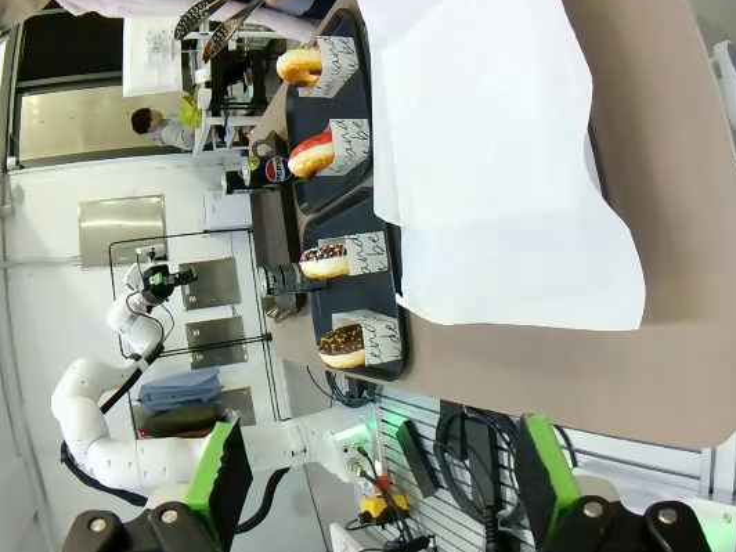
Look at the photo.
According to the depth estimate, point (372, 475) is 733 mm from the camera.
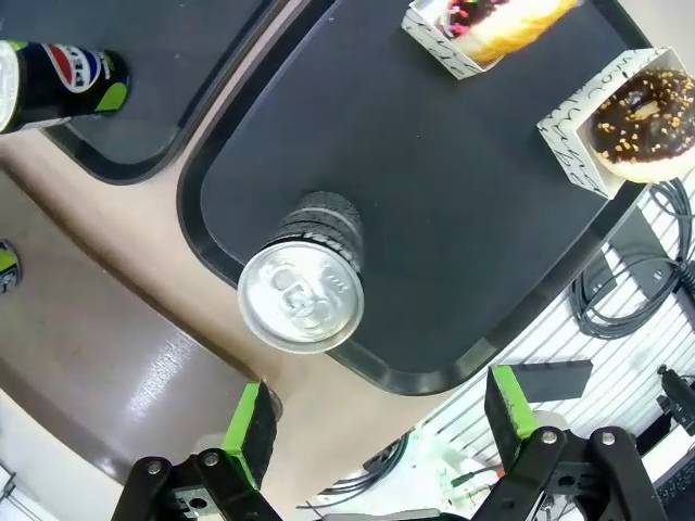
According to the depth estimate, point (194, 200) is 258 mm from the camera.
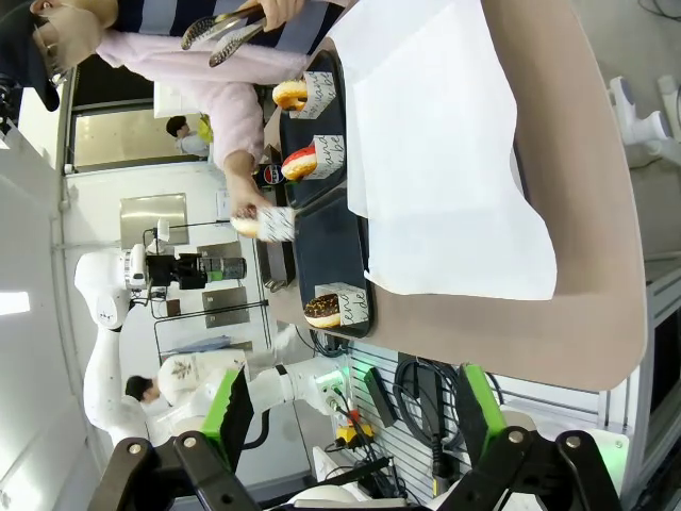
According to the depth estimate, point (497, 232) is 320 mm from the camera.
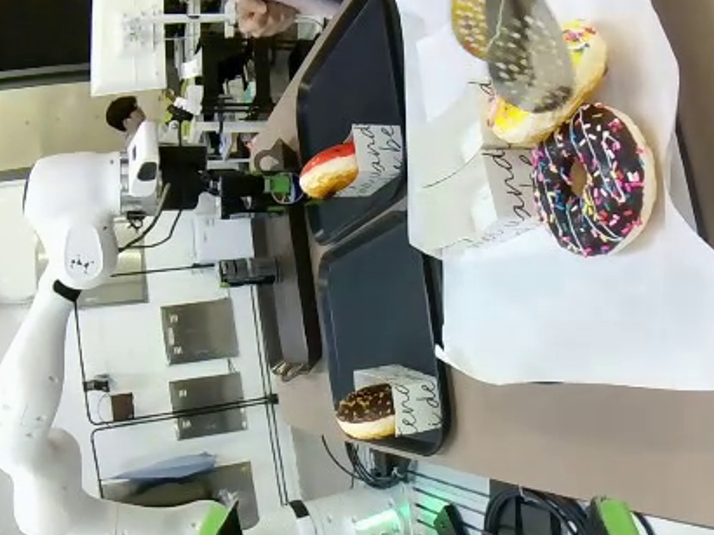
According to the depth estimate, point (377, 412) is 584 mm from the camera.
